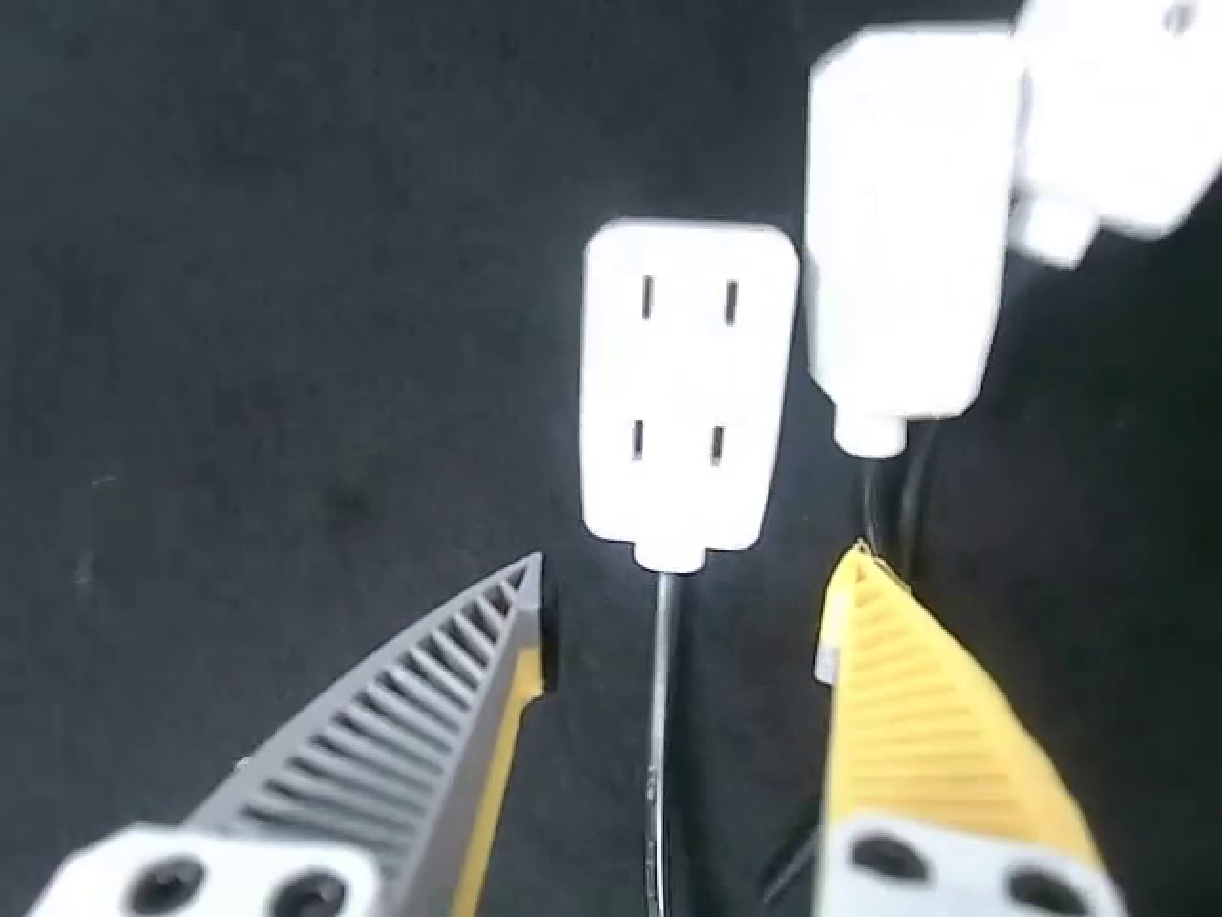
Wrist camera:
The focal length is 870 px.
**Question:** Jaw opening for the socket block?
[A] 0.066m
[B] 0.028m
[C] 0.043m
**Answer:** B

